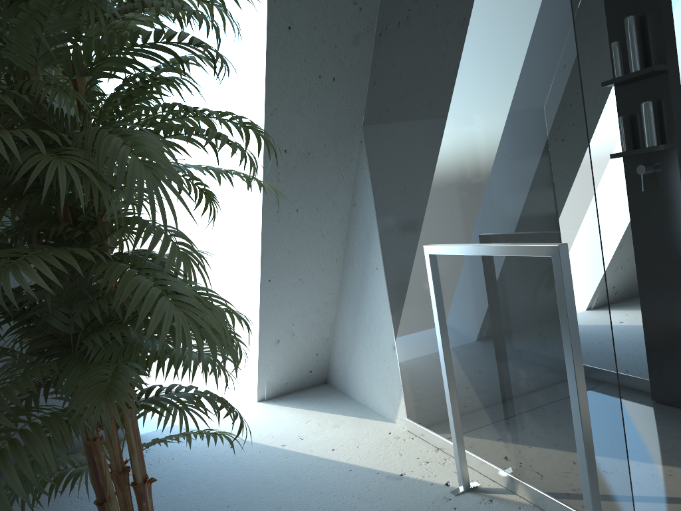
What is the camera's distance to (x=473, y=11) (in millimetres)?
1740

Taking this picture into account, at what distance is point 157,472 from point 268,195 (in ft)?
4.35

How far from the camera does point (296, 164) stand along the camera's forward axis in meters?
2.53

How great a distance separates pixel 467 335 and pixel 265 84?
1196 mm

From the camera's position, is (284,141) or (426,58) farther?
(284,141)

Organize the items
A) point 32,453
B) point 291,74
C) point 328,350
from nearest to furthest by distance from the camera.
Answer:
point 32,453
point 291,74
point 328,350

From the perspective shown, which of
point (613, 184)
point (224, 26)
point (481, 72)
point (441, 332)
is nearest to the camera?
point (224, 26)

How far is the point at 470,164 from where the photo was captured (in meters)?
1.88

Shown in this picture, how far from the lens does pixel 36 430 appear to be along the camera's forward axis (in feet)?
3.37

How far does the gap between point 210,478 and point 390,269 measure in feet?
3.80

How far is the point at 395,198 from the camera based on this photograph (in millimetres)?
2379

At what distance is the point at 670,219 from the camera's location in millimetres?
2322

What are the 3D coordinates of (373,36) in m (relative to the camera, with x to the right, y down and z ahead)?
(0.13, -0.86, 2.31)

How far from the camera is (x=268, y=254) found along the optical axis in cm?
277

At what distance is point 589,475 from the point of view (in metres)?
1.45

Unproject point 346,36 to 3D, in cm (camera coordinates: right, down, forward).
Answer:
(2, -84, 226)

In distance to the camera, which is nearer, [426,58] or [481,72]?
[481,72]

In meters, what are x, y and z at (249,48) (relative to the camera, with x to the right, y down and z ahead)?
(-0.36, -0.82, 2.34)

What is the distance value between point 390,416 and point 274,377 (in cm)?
82

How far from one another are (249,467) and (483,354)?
3.83 feet

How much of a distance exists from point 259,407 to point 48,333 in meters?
2.17

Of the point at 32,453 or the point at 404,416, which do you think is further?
the point at 404,416

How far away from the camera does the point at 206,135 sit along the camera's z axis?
4.38 ft
